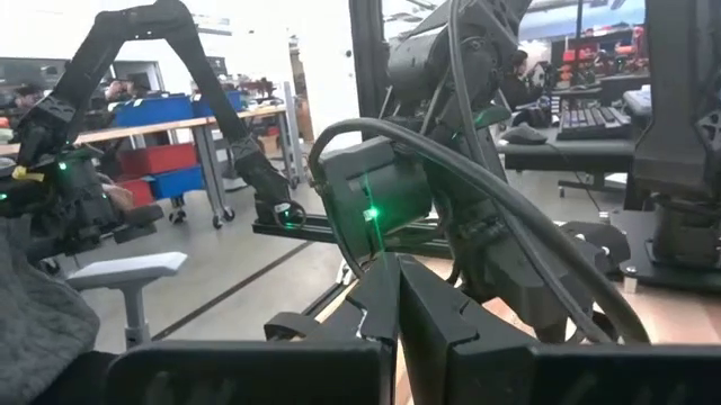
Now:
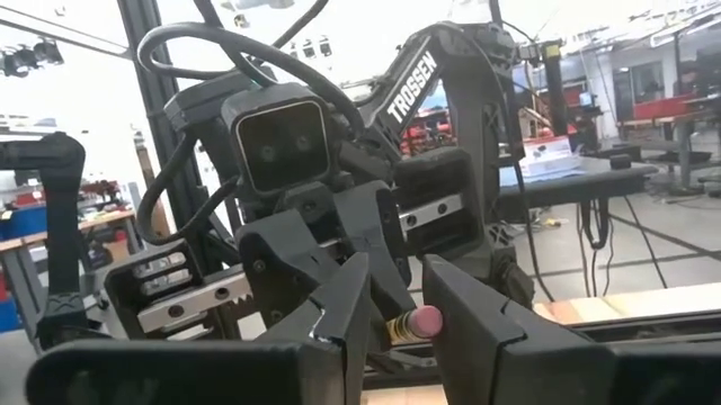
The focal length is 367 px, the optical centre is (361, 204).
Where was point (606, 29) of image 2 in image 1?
out of view
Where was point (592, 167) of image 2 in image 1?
out of view
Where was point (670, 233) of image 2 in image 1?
out of view
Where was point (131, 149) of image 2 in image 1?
[286, 51]
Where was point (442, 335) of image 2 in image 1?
on the gripper
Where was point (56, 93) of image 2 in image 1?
out of view
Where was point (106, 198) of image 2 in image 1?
[265, 94]
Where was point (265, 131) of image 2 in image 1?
moved
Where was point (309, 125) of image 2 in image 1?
moved
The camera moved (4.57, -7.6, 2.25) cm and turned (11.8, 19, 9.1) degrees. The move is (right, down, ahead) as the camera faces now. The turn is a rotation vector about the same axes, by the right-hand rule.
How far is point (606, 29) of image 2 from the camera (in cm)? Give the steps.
Same point in image 1: out of view, so can't triangulate
Depth by eye ≈ 349.2 cm
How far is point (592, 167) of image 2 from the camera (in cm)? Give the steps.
Same point in image 1: out of view, so can't triangulate
Depth by eye ≈ 89.1 cm
